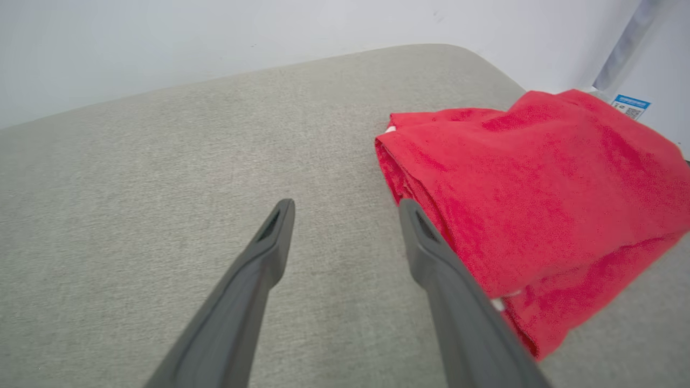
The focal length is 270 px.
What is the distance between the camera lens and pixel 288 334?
14.8cm

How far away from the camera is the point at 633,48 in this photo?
0.599m

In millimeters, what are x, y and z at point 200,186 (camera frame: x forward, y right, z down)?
(216, -119, -3)

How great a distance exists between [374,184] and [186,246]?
0.144 m

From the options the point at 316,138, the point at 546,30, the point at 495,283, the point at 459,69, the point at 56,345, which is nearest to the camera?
the point at 495,283

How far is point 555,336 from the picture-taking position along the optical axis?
13.2 centimetres

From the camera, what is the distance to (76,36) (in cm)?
44.6

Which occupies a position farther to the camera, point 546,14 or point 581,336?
point 546,14

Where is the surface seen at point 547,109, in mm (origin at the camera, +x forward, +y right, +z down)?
(188, 149, -60)

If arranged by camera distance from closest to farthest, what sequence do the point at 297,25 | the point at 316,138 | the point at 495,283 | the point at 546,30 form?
1. the point at 495,283
2. the point at 316,138
3. the point at 297,25
4. the point at 546,30

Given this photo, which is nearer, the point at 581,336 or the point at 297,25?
the point at 581,336

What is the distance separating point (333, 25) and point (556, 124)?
46.5 cm

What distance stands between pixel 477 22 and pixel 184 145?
2.006 feet

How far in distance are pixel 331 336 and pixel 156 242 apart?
0.464ft

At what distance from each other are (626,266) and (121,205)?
361 mm

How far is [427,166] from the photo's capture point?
0.177 meters

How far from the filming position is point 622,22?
0.582 m

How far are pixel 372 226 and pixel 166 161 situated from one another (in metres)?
0.199

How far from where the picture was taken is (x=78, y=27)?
0.437m

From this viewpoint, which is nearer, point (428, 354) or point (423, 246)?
point (423, 246)

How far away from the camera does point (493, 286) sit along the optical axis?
129mm

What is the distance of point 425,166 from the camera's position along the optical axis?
0.178 m

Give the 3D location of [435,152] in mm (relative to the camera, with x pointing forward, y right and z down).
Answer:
(184, 64, -27)
